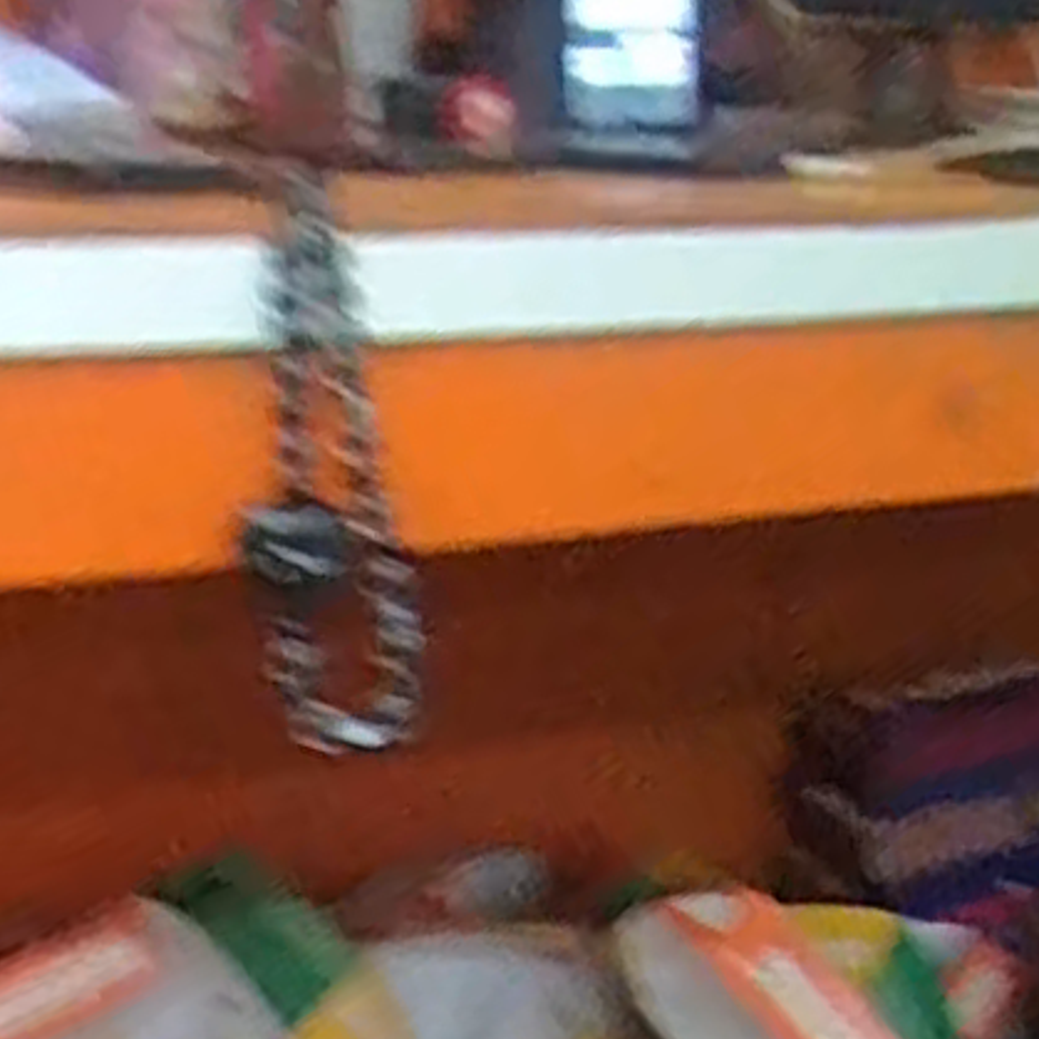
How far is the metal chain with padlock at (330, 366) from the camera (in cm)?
35.7
